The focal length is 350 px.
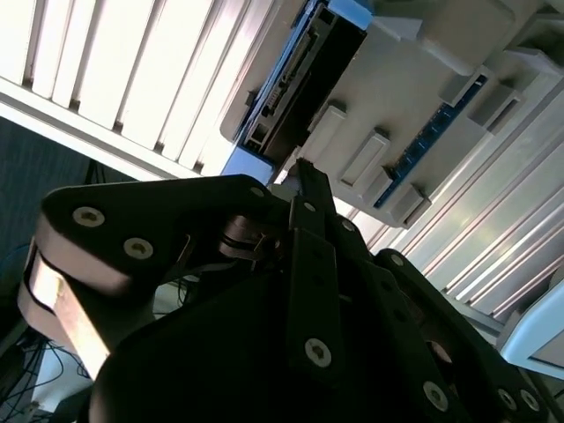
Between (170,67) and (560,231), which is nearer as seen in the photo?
(170,67)

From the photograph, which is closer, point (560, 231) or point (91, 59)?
point (91, 59)

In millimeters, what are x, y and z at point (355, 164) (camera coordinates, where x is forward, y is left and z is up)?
(315, -67, 41)

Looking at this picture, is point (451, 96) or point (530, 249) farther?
point (530, 249)

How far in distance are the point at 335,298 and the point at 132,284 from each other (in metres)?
0.04

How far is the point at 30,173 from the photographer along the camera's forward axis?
1.26m

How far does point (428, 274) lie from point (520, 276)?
10.7 cm

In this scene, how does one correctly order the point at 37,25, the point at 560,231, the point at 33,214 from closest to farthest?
the point at 37,25 < the point at 560,231 < the point at 33,214

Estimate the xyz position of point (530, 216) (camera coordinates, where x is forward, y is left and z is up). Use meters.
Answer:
(0.357, -0.258, -0.007)

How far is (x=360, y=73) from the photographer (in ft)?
0.92

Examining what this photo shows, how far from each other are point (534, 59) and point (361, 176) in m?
0.15

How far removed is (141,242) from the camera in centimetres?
7.6

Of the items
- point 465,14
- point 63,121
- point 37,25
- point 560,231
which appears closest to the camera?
point 465,14

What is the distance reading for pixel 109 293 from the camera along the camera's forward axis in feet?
0.23

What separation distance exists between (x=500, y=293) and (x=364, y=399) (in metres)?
0.43

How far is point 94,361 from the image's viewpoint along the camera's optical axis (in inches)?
2.68

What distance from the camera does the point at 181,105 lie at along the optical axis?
305 millimetres

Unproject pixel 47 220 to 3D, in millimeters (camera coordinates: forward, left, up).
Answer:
(71, 48, -2)

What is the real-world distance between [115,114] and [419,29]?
10.32 inches

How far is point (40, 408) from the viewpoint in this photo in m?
1.80

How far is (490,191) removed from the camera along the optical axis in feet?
1.12

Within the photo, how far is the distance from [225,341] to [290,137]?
11.0 cm

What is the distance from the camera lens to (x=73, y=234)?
0.07 metres
